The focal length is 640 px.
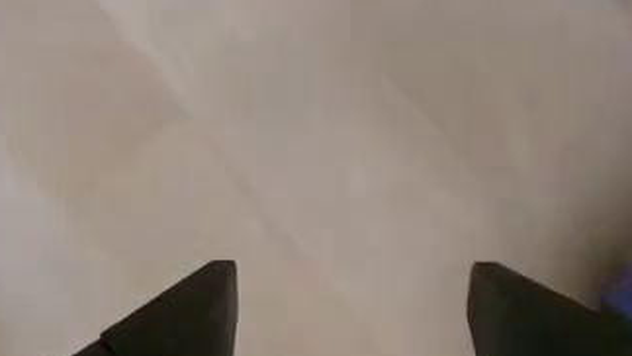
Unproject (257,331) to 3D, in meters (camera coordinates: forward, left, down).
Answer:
(0.180, 0.017, 0.044)

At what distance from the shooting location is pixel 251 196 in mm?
166

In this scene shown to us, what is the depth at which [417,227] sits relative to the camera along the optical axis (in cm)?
16.4

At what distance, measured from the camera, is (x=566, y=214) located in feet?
0.520

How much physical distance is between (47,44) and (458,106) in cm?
10.3

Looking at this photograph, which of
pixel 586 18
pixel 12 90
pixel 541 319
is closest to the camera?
pixel 541 319

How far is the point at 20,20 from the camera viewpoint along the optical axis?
156 mm

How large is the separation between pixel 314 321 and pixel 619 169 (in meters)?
0.088

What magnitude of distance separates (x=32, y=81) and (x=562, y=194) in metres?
0.137

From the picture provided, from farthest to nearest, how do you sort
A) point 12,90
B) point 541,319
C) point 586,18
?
point 12,90 > point 586,18 > point 541,319

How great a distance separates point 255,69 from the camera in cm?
15.5

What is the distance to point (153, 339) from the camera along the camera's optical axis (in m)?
0.074

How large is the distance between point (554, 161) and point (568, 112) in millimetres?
12

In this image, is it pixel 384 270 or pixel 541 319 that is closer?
pixel 541 319

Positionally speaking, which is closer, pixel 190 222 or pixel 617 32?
pixel 617 32

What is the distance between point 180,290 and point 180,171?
79 millimetres

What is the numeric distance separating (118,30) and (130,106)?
19 millimetres

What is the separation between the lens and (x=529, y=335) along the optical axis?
0.084 metres

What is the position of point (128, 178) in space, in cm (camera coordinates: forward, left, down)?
(16.8, 5.1, 0.0)

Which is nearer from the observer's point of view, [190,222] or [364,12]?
[364,12]

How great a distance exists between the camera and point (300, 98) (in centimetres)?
15.6

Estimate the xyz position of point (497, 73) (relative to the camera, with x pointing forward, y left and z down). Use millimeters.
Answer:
(149, -42, -24)

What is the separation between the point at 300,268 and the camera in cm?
17.2
